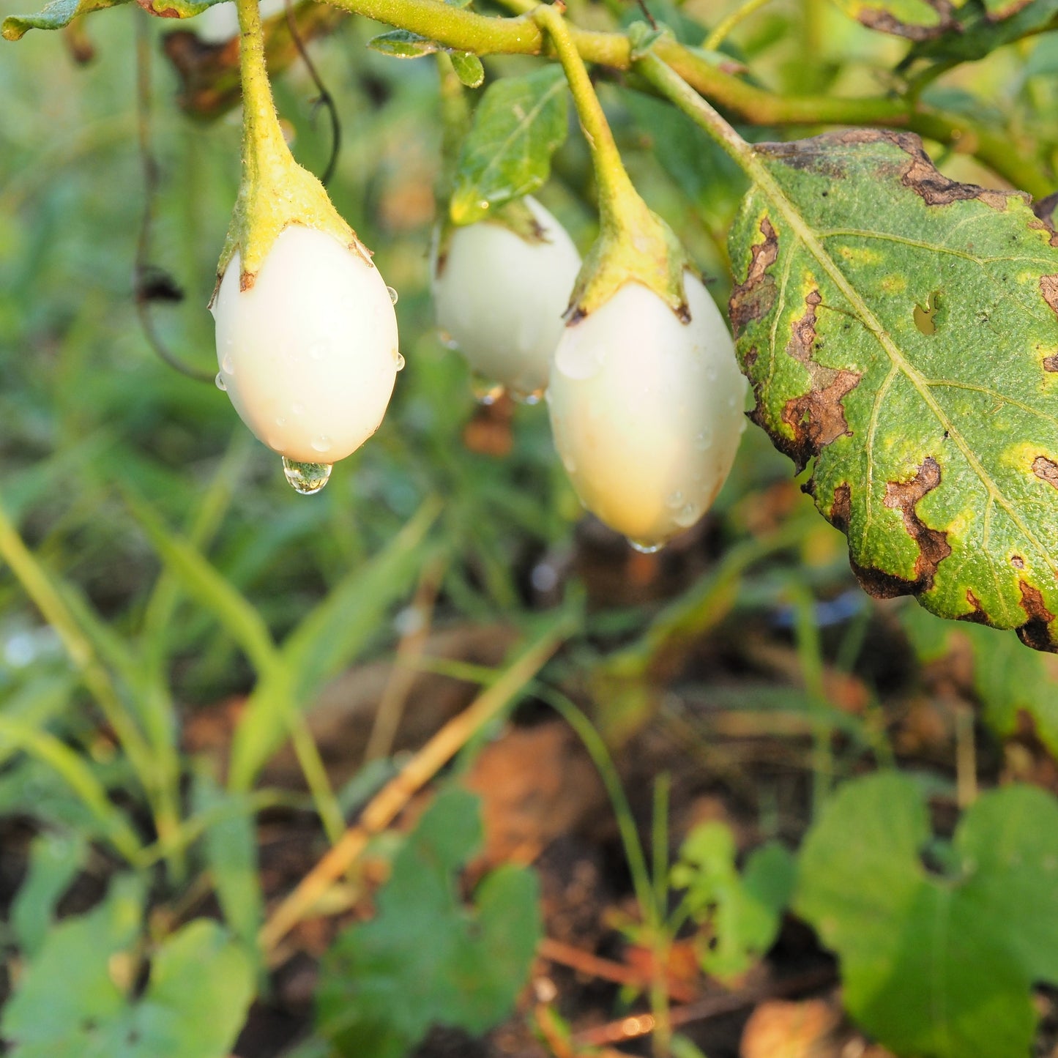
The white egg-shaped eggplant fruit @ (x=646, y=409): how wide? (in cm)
Approximately 3.8 centimetres

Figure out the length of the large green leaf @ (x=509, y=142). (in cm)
Approximately 3.8 centimetres

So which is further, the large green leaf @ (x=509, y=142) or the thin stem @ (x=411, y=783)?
The thin stem

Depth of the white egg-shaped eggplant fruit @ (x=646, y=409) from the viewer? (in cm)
Approximately 32.8 centimetres

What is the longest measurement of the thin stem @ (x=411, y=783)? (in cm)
Approximately 13.3 centimetres

